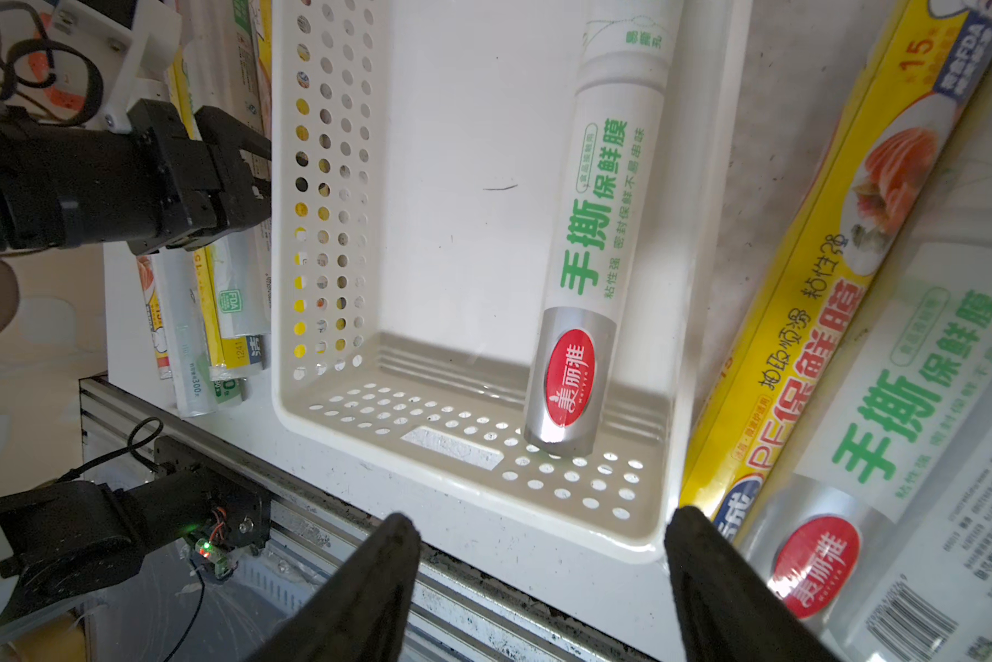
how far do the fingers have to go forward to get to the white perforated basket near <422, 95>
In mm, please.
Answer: 251 mm.
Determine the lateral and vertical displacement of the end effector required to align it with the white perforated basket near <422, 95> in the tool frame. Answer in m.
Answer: Left 0.081 m, up 0.109 m.
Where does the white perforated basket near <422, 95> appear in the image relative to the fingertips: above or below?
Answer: Above.
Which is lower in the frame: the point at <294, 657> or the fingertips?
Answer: The point at <294, 657>.
